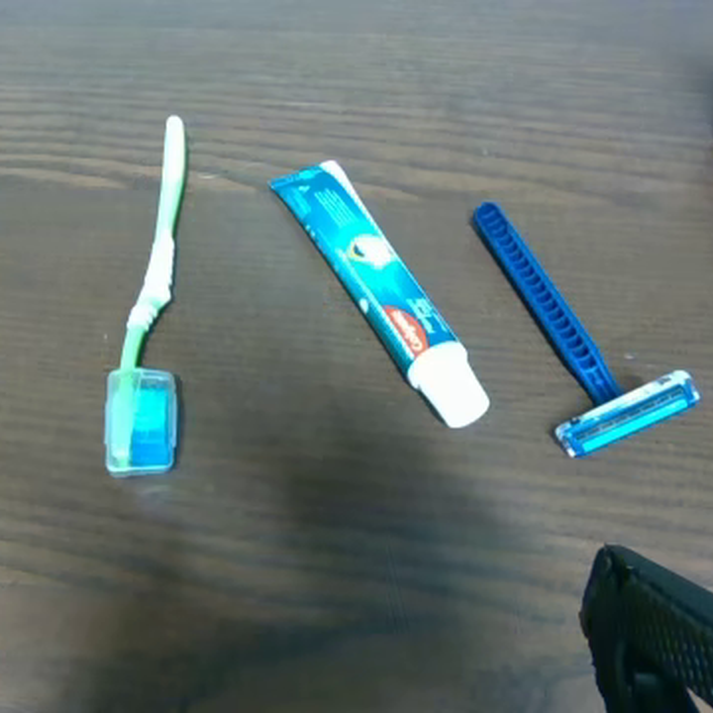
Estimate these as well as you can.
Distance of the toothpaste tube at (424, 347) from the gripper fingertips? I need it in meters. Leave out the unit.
0.143
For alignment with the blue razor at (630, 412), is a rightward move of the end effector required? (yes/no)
Yes
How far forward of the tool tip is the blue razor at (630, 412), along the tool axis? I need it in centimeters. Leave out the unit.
11.4
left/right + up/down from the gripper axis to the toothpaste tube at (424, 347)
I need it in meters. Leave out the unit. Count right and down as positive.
(0.056, 0.022)
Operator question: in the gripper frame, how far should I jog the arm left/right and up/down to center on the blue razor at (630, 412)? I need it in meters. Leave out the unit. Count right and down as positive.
(0.124, 0.039)
